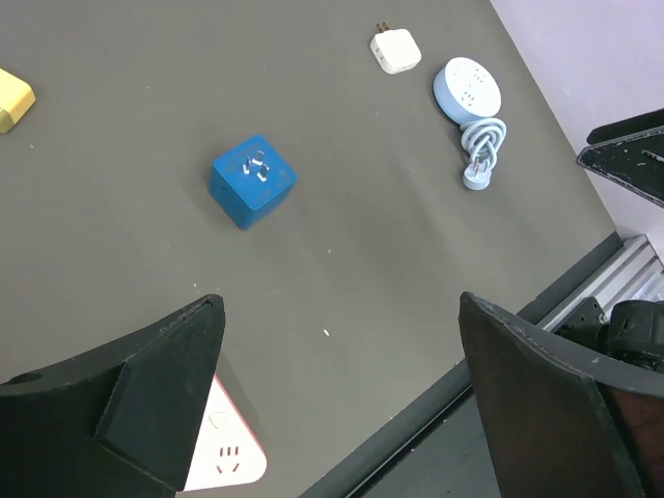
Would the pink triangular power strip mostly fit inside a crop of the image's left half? yes
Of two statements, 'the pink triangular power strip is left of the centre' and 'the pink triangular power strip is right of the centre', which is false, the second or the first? the second
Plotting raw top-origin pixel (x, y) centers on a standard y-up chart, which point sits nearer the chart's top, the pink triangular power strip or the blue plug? the pink triangular power strip
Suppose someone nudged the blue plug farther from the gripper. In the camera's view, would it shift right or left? left
